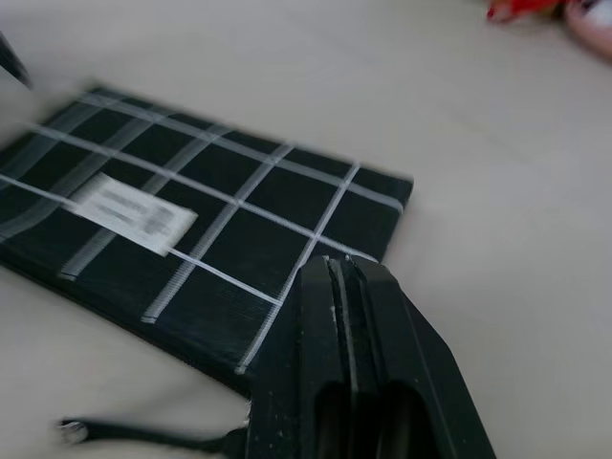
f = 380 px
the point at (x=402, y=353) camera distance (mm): 60
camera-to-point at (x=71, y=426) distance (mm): 136
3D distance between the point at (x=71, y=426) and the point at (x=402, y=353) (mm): 136
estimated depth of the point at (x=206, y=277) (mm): 169
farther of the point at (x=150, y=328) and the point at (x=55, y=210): point at (x=55, y=210)
